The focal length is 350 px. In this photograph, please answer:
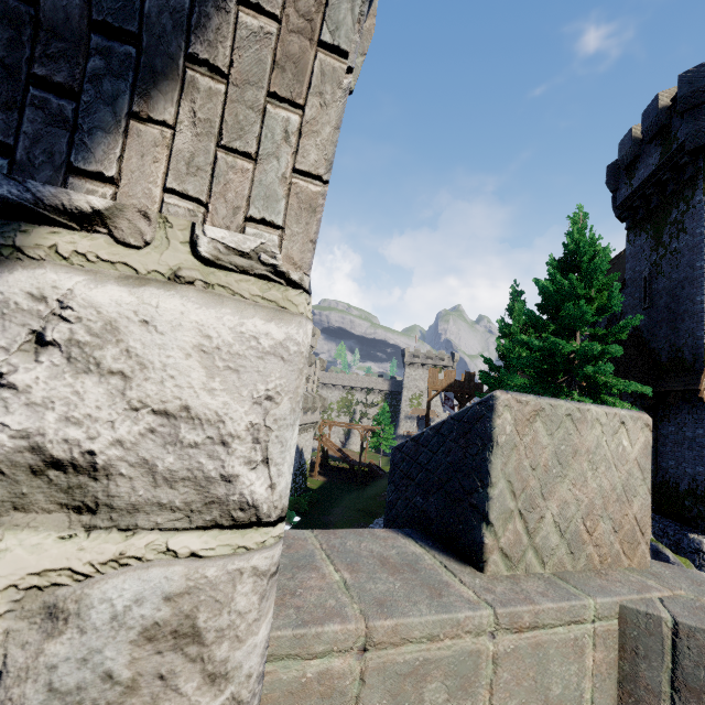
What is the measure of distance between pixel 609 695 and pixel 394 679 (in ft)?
4.04

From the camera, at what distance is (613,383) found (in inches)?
514

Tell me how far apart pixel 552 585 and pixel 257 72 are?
2.54 metres

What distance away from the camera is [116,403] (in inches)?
33.5

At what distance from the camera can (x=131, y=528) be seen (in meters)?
0.84

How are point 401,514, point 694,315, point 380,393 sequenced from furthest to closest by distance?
point 380,393
point 694,315
point 401,514

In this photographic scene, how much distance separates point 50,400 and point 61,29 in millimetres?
870

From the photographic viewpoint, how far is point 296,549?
1.91 m

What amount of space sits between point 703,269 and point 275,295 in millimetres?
21078

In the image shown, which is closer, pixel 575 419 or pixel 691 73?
pixel 575 419

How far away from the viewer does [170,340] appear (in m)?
0.90

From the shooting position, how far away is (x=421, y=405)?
7331 centimetres

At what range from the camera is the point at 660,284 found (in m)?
17.7

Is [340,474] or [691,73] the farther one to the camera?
[340,474]

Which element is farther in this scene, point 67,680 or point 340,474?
point 340,474

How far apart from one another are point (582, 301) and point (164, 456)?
1545 cm

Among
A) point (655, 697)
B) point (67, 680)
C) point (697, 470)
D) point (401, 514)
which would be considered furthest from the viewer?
point (697, 470)

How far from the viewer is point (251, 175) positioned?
98cm

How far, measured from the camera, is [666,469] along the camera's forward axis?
16000mm

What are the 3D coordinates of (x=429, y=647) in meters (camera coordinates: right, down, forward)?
(0.31, 1.20, 1.43)

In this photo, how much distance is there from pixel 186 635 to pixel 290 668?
0.60 meters

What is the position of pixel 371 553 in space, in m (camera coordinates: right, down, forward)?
(0.11, 1.12, 1.97)

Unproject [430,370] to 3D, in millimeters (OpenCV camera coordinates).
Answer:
(8957, 2096, 40656)
